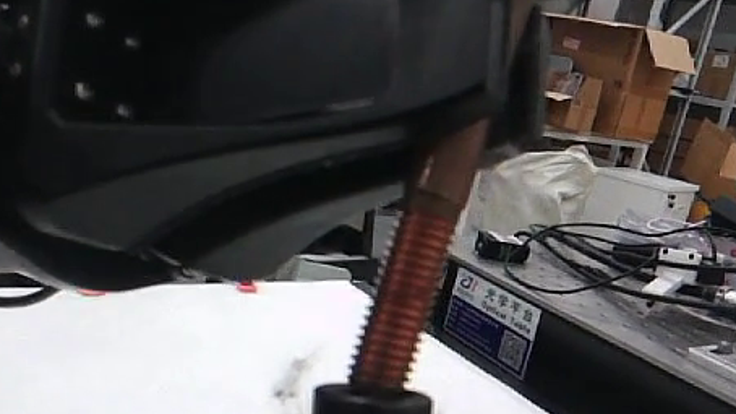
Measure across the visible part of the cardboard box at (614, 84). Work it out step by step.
Physical span: about 44.8 cm
Edges: (607, 135), (623, 25)
Apparent span = sqrt((623 - 607)^2 + (135 - 25)^2) = 111 px
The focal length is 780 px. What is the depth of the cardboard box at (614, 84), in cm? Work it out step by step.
Distance from the camera = focal length * physical span / apparent span = 780 * 44.8 / 111 = 314.8 cm
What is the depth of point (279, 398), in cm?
55.9
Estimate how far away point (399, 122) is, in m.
0.110
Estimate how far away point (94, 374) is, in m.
0.545
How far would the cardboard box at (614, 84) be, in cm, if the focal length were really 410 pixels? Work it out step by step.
Distance from the camera = focal length * physical span / apparent span = 410 * 44.8 / 111 = 165.5 cm
